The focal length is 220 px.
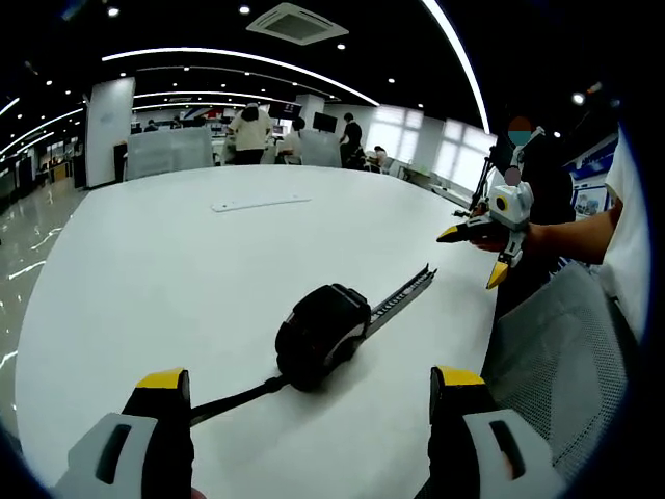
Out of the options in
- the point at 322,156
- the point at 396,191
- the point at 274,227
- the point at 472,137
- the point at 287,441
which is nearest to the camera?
the point at 287,441

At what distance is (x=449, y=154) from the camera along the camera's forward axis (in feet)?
13.256

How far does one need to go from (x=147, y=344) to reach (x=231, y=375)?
0.341 ft

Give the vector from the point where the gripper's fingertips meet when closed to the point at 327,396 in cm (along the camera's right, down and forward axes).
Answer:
(0.3, 6.4, 6.1)

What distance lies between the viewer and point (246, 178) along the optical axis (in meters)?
0.726

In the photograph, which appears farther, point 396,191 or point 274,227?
point 396,191

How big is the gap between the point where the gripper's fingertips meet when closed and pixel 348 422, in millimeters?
93

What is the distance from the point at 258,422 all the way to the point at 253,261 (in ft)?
0.761

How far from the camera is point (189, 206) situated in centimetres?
46.6

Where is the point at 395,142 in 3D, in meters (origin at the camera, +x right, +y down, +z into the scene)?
(1.975, -3.168, 4.959)

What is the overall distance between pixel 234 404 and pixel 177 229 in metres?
0.354

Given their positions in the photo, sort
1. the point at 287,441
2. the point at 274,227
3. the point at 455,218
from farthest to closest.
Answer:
the point at 455,218 → the point at 274,227 → the point at 287,441

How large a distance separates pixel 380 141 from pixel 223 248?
6164 mm

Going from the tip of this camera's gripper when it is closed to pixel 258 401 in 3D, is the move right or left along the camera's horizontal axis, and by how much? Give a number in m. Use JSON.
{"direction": "left", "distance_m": 0.058}

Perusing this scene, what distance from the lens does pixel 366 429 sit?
15.1 cm

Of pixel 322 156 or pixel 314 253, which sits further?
pixel 322 156

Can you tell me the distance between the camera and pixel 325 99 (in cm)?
550.0

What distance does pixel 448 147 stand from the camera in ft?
13.124

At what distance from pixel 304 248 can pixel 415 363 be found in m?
0.254

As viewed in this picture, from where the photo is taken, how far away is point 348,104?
18.016 ft

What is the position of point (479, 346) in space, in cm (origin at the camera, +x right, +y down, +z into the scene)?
(23.2, 12.1, 24.3)

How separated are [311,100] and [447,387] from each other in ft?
23.640

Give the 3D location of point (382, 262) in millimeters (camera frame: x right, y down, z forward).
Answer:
(113, -1, 388)

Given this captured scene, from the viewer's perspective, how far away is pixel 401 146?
486.6 centimetres

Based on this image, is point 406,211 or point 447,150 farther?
point 447,150

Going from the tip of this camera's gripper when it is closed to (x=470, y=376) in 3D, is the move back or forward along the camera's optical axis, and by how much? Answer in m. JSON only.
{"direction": "back", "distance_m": 0.040}

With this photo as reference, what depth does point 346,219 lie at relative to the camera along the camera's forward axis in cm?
52.5
